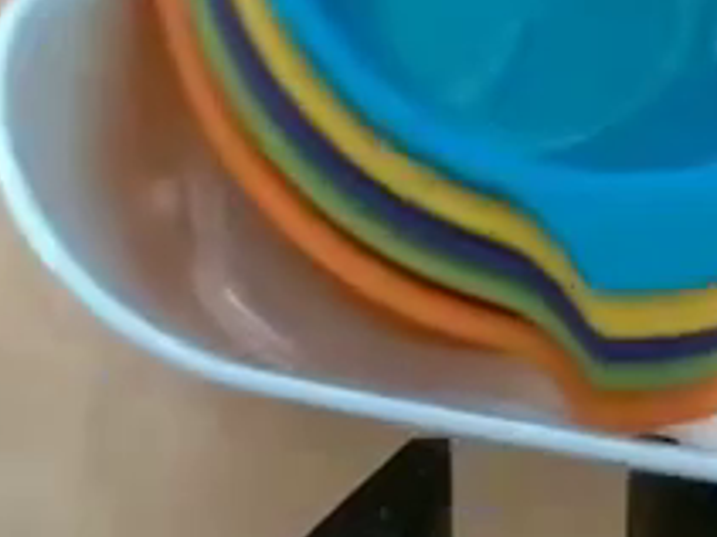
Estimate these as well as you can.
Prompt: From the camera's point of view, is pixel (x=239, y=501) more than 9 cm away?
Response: yes

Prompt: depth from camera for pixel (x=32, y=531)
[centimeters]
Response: Close to 15.5 cm.

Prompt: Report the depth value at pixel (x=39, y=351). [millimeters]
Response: That's 160 mm.

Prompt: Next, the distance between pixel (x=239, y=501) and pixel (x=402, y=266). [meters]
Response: The distance is about 0.074 m.

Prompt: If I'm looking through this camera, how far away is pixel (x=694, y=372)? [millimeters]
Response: Around 90 mm.

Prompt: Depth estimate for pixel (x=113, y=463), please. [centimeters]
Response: The depth is 15.8 cm.

